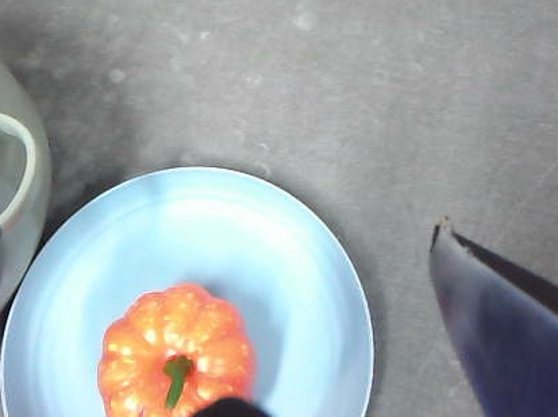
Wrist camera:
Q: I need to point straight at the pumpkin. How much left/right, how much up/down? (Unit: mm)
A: 20 millimetres left, 136 millimetres down.
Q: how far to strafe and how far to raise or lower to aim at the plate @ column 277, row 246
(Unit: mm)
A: 35 millimetres right, 129 millimetres down.
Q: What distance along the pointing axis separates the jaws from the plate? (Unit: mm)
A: 198 millimetres.
